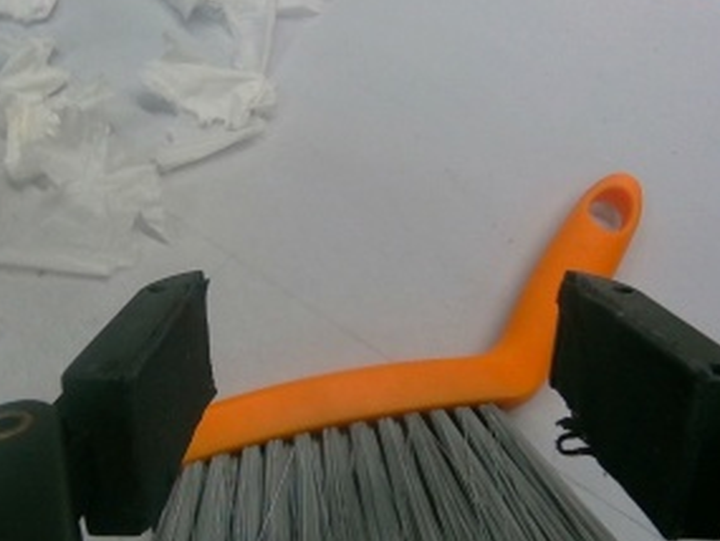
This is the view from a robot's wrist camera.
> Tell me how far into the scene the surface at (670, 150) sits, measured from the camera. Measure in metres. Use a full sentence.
The surface at (670, 150) lies at roughly 0.26 metres from the camera.
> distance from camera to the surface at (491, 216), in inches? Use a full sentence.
The range from the camera to the surface at (491, 216) is 9 inches.
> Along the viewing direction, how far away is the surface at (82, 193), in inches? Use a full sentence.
Measured from the camera, the surface at (82, 193) is 8 inches away.
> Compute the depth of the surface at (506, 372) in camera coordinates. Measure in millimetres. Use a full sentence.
From the lens, the surface at (506, 372) is about 174 millimetres away.
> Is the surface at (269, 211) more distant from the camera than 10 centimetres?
Yes
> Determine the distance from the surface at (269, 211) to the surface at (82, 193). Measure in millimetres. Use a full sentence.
The segment joining the surface at (269, 211) and the surface at (82, 193) has a length of 71 millimetres.
